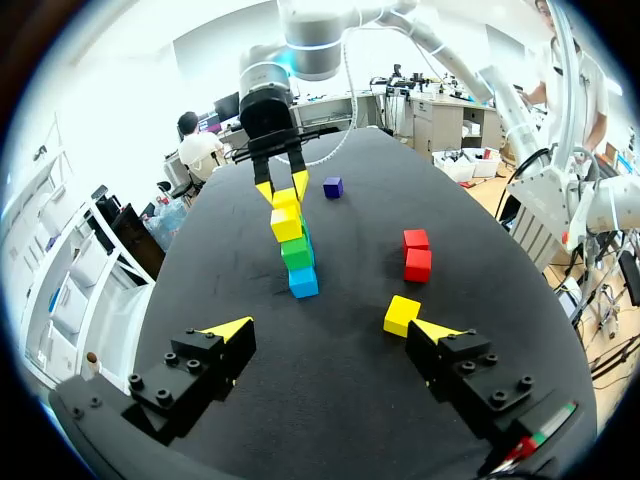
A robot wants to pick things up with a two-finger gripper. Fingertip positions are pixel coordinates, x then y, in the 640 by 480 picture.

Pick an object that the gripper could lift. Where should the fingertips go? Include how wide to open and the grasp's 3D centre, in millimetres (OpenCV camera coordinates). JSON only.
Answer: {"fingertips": [[322, 191], [346, 191]], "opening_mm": 52, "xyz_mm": [9, -108, 419]}

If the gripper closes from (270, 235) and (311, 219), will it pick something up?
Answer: Yes

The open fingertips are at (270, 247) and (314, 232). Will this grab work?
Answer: Yes

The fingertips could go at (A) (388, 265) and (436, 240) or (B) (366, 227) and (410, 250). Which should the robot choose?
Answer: A

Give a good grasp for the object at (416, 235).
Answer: [[396, 259], [434, 260]]

